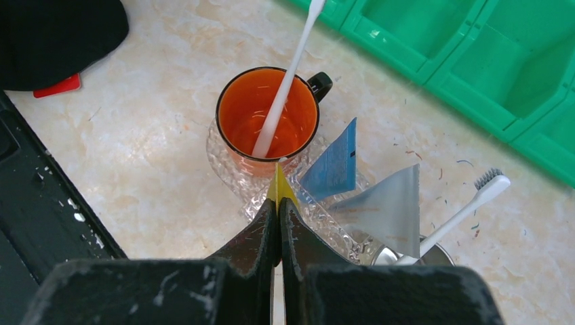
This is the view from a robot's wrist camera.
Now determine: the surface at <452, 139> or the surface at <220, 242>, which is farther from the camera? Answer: surface at <452, 139>
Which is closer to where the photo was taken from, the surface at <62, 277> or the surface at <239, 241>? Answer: surface at <62, 277>
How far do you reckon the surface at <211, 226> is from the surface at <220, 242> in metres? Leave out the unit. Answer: 0.019
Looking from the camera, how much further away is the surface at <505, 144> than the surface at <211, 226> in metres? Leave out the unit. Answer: 0.065
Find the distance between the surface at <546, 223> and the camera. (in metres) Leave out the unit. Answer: 0.352
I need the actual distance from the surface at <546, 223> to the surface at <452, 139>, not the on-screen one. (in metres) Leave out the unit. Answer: 0.150
